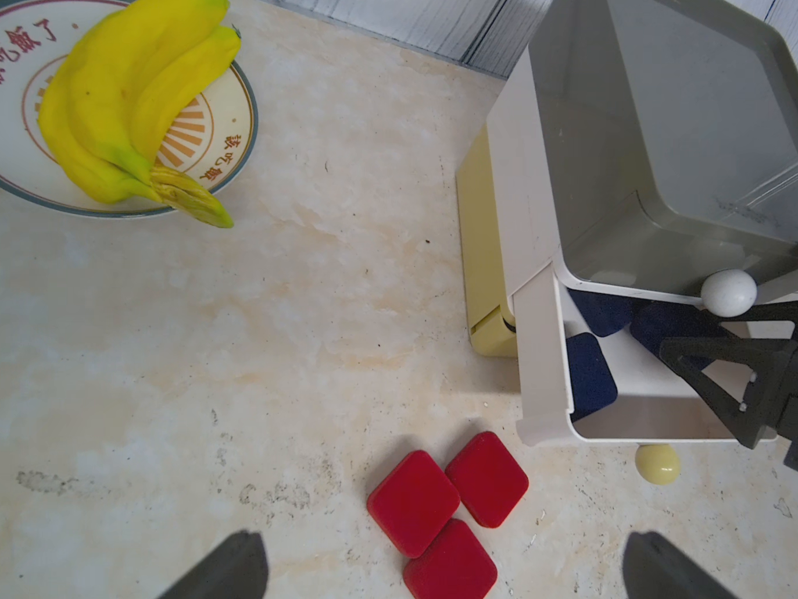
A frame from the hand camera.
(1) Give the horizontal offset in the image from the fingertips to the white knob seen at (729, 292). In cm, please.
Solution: Estimate: 18.1 centimeters right.
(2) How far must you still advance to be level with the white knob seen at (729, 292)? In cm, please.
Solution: The white knob seen at (729, 292): 15.9 centimeters.
